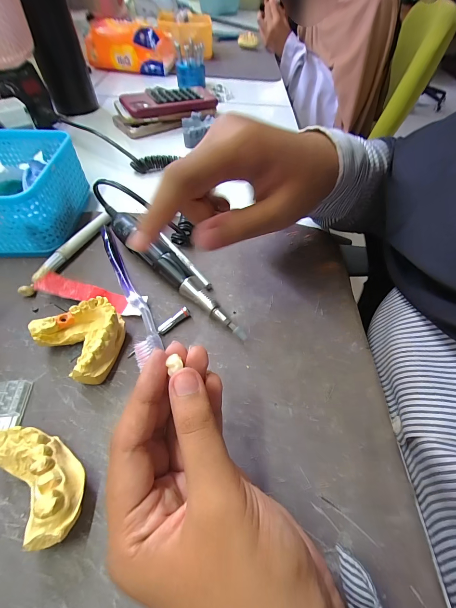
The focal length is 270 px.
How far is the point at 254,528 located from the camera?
0.097 metres

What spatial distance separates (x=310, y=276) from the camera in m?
0.271

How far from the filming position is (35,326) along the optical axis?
0.196 m

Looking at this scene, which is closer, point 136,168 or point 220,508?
point 220,508

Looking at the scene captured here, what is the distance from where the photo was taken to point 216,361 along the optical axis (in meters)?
0.212

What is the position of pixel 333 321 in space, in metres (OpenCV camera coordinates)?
(0.095, 0.016, 0.238)

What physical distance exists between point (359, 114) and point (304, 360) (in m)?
0.896

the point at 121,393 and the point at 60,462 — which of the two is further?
the point at 121,393

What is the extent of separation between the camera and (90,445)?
17.4cm

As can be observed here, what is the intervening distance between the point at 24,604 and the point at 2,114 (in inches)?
17.99

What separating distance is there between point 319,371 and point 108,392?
159 mm

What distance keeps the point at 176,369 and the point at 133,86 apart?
0.736 meters

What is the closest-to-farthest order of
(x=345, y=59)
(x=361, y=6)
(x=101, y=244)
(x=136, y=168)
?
(x=101, y=244), (x=136, y=168), (x=361, y=6), (x=345, y=59)

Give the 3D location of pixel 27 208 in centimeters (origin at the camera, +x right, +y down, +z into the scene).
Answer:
(-16.8, -7.9, 23.4)

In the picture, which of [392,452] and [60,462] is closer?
[60,462]

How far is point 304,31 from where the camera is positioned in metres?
0.908

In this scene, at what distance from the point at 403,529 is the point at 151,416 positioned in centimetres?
16.2

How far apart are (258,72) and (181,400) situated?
1.012m

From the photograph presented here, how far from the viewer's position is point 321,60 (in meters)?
0.757

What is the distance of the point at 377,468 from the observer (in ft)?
0.555

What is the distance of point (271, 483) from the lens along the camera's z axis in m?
0.164

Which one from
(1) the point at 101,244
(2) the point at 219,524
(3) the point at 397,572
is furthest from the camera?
(1) the point at 101,244

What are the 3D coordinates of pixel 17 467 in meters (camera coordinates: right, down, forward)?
(-0.122, 0.096, 0.158)
